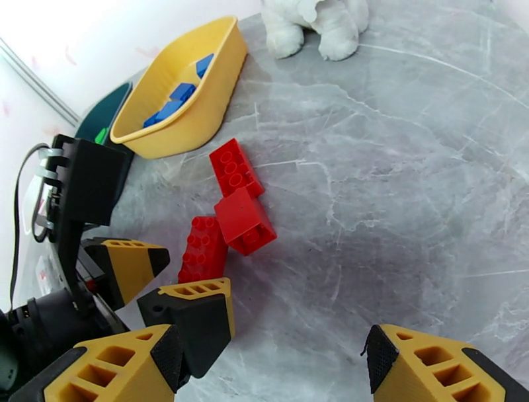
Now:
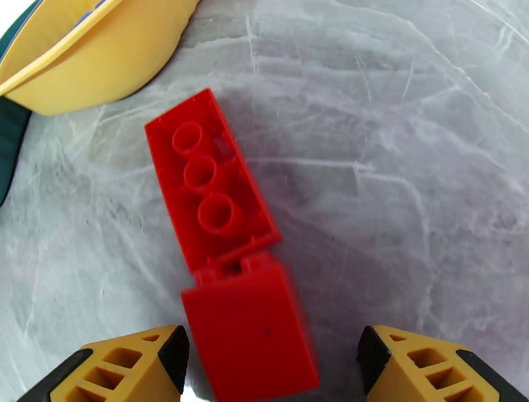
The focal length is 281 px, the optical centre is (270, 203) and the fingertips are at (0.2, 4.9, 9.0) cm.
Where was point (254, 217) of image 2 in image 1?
[249, 179]
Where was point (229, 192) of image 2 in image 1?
[241, 172]
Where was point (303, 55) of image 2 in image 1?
[279, 119]
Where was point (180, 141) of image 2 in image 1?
[223, 158]
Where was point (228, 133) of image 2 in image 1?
[240, 152]
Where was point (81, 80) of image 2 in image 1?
[176, 137]
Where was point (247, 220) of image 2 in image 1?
[247, 181]
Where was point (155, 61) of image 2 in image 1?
[212, 129]
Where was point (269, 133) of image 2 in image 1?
[262, 155]
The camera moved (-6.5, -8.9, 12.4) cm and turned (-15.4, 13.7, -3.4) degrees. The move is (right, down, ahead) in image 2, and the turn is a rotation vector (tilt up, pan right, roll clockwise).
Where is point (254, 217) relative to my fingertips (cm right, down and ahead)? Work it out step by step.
Match in image 1: (249, 179)
Lens distortion: small
With the camera's turn undone = (249, 179) rotated by (15.4, -13.7, 3.4) degrees = (179, 92)
Disparity in y = 92 - 217 = -125 px
Pixels from centre = 92 - 203 = -111 px
Depth = (focal length * move down - pixels from centre * move ahead) / disparity = (281 * (-8.9) - (-111) * 12.4) / (-125) = (-2500.9 - (-1376.4)) / (-125) = -1124.5 / (-125) = 9.0 cm
Right of the camera = (x - centre x) * depth / focal length = (254 - 270) * 9.0 / 281 = -0.5 cm
Down from the camera = (y - centre y) * depth / focal length = (217 - 203) * 9.0 / 281 = 0.4 cm
Offset = (right, down, depth) - fingertips = (-0.5, 0.4, 9.0) - (0.2, 4.9, 9.0) = (-0.7, -4.5, 0.0) cm
Between the fingers? no
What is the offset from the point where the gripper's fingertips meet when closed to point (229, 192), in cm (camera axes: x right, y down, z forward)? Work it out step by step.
Match in image 1: (241, 172)
Lens distortion: small
With the camera's turn undone = (241, 172) rotated by (15.4, -13.7, 3.4) degrees = (169, 82)
Disparity in y = 82 - 192 = -110 px
Pixels from centre = 82 - 203 = -121 px
Depth = (focal length * move down - pixels from centre * move ahead) / disparity = (281 * (-8.9) - (-121) * 12.4) / (-110) = (-2500.9 - (-1500.4)) / (-110) = -1000.5 / (-110) = 9.1 cm
Right of the camera = (x - centre x) * depth / focal length = (229 - 270) * 9.1 / 281 = -1.3 cm
Down from the camera = (y - centre y) * depth / focal length = (192 - 203) * 9.1 / 281 = -0.4 cm
Offset = (right, down, depth) - fingertips = (-1.3, -0.4, 9.1) - (0.2, 4.9, 9.0) = (-1.5, -5.3, 0.1) cm
Between the fingers? no
